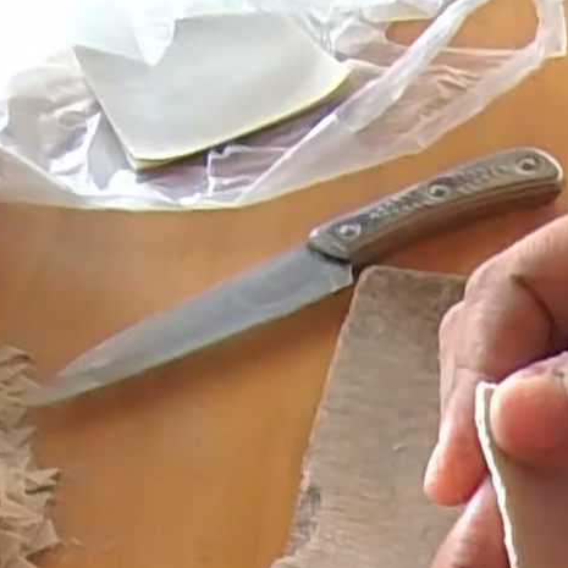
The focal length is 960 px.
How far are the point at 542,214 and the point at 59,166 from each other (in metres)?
0.203

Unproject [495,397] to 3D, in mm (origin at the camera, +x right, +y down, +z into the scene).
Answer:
(37, 20, 164)

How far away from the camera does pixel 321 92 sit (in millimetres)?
426

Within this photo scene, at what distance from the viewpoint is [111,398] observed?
32.8 cm

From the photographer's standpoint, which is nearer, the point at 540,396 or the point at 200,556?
the point at 540,396

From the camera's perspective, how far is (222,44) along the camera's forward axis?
452 mm

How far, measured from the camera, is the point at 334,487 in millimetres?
278

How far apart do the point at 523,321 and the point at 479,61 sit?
27.8 centimetres

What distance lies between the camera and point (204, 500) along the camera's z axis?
30.0 cm

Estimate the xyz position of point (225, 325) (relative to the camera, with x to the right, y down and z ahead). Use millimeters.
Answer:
(-20, 15, 334)

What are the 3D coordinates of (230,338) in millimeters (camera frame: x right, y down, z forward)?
(-18, 19, 333)

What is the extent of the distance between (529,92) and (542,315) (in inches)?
10.36

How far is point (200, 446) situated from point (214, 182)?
0.409 feet

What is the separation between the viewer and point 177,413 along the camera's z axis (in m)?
0.323

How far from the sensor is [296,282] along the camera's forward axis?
34.5 centimetres

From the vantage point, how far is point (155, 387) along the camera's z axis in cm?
33.0

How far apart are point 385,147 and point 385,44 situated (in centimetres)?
7.7

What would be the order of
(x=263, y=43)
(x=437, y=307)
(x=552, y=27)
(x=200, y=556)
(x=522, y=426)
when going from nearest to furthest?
(x=522, y=426)
(x=200, y=556)
(x=437, y=307)
(x=552, y=27)
(x=263, y=43)

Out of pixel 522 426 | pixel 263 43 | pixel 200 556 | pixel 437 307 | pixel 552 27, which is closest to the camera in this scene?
pixel 522 426

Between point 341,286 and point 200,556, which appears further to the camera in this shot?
point 341,286

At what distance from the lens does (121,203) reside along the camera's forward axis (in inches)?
15.30
